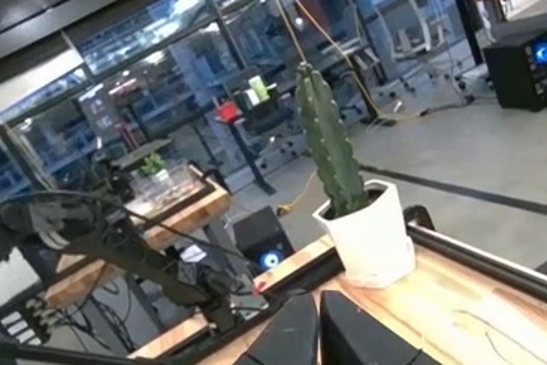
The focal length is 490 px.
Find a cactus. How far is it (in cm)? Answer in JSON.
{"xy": [328, 136], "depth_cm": 73.6}
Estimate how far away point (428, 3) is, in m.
4.773
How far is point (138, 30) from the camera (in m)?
4.630
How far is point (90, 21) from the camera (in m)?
4.542
